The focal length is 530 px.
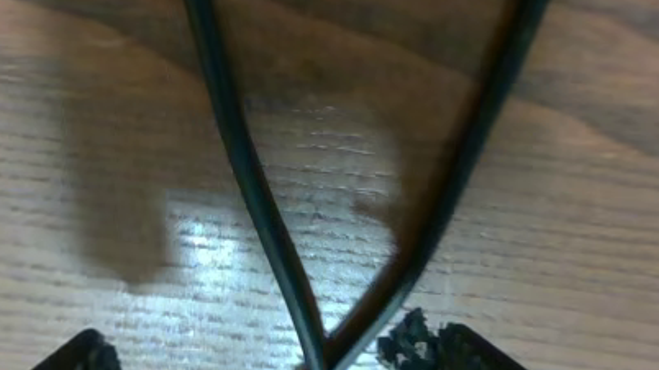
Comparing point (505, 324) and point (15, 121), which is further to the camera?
point (505, 324)

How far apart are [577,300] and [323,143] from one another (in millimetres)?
67

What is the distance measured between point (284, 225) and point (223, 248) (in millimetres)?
13

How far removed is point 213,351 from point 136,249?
0.030 metres

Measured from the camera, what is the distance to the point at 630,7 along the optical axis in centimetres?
9.8

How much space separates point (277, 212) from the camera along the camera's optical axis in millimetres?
106

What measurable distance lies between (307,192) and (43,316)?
64 mm

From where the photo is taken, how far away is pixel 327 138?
0.333 ft

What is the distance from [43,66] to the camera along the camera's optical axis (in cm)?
9.0

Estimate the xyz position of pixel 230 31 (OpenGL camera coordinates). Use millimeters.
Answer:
(-18, 27, -92)

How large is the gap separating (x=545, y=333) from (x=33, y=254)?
11.2cm

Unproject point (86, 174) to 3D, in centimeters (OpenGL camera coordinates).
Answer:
(-4.7, 0.2, -9.9)

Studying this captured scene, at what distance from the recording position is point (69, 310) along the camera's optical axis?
0.110 metres

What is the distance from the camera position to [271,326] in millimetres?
116

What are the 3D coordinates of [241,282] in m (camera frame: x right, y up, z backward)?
(-0.019, -0.021, -0.112)

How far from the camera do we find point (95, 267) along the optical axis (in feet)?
0.350

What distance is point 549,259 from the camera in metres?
0.117

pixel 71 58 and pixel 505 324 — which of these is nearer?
pixel 71 58

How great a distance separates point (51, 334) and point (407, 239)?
0.080 metres

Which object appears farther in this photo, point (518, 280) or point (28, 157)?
point (518, 280)

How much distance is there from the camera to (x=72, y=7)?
3.44 inches
